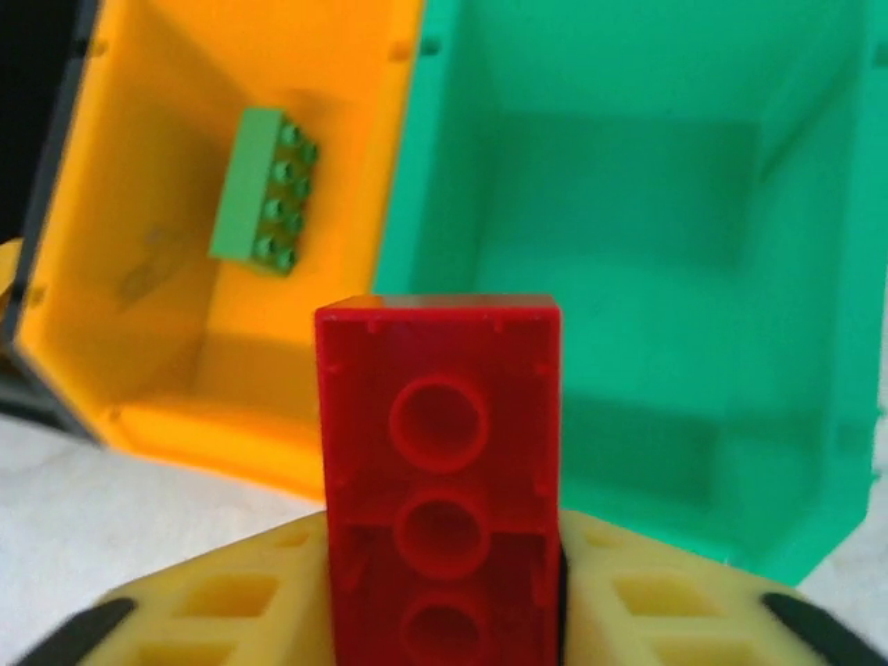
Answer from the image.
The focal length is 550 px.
Query: Which word wrongly describes where the red lego @ (441, 385) is relative to the green lego @ (260, 218), right or left?
Result: left
Query: A shout from the camera bounces off each object. Which of the green lego @ (260, 218) or the red lego @ (441, 385) sends its echo back quicker?
Result: the red lego
Query: From the camera's view, does putting your hand on the right side of the red lego @ (441, 385) and pushing move the red lego @ (441, 385) toward the green lego @ (260, 218)?
Result: yes
